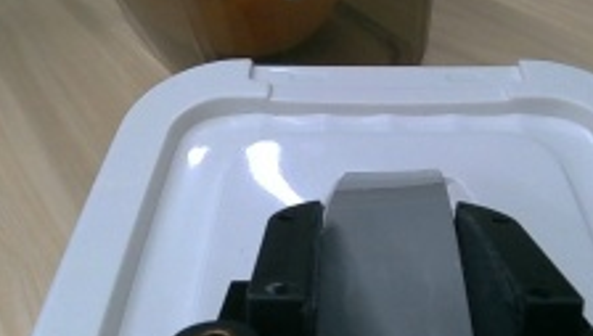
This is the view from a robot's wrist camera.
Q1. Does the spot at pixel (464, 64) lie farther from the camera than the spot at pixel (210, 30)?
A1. Yes.

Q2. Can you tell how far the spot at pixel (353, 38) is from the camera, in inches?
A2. 11.6 inches.

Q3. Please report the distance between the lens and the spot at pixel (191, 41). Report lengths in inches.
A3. 10.7 inches.

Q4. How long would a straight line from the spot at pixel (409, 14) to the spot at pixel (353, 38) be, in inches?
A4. 1.3 inches.

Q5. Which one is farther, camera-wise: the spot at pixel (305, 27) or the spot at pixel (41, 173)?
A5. The spot at pixel (41, 173).

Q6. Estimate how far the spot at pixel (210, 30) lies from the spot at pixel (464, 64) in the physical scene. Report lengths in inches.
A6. 6.1 inches.

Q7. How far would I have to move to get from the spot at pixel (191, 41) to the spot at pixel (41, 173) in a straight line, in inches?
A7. 4.8 inches.

